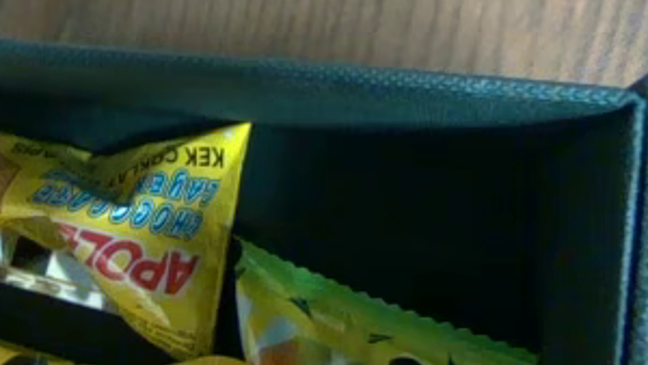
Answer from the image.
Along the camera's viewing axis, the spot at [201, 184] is 0.134 meters out.
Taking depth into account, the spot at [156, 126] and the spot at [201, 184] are 0.021 meters apart.
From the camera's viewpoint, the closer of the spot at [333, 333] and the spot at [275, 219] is the spot at [333, 333].
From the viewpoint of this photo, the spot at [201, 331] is 0.137 meters away.
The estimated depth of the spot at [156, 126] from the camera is 0.147 meters.
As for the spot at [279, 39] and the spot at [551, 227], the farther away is the spot at [279, 39].
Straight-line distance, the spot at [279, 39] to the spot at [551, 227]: 0.075 meters.
